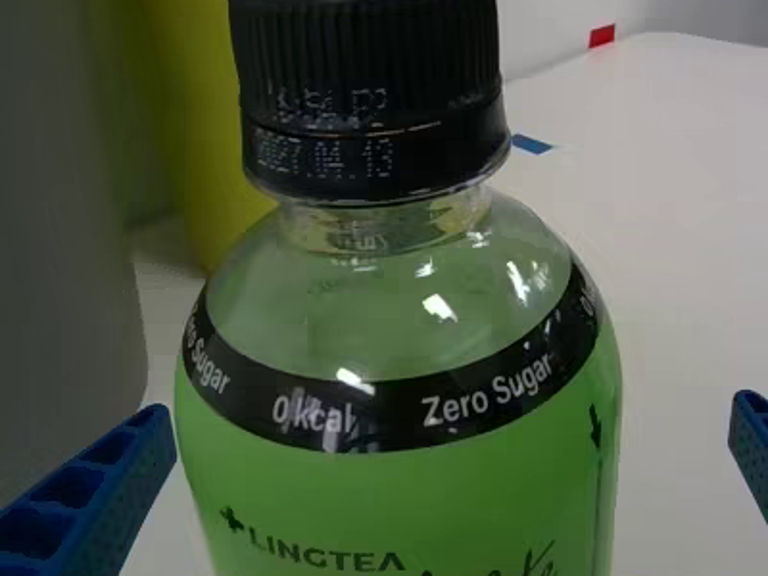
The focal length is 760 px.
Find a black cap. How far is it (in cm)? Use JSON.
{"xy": [336, 75], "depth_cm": 7.7}
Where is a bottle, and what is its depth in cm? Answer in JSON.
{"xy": [398, 442], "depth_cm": 8.2}
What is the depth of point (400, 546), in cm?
8.3
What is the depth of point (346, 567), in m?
0.09
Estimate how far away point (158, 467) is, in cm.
13.7
